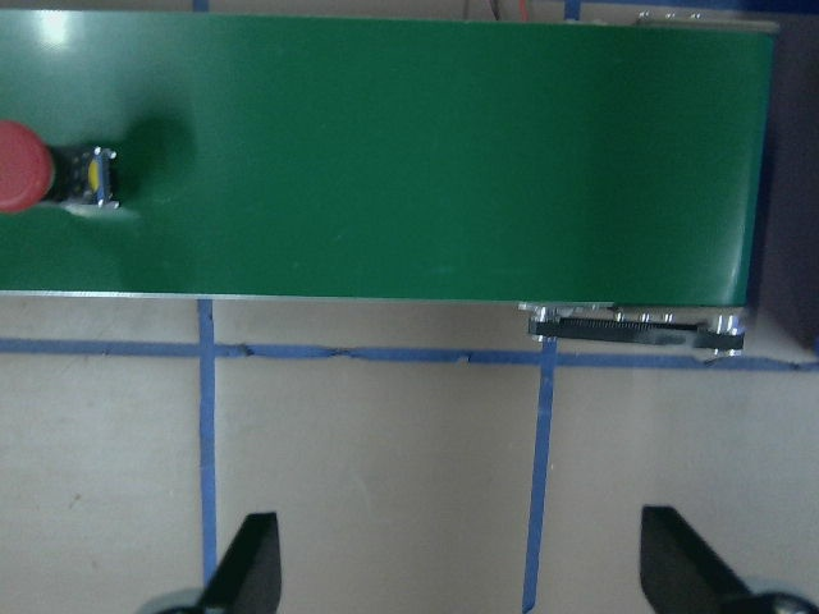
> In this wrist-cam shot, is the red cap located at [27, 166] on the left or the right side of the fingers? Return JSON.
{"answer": "left"}
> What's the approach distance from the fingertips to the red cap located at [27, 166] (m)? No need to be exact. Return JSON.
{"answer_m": 0.12}
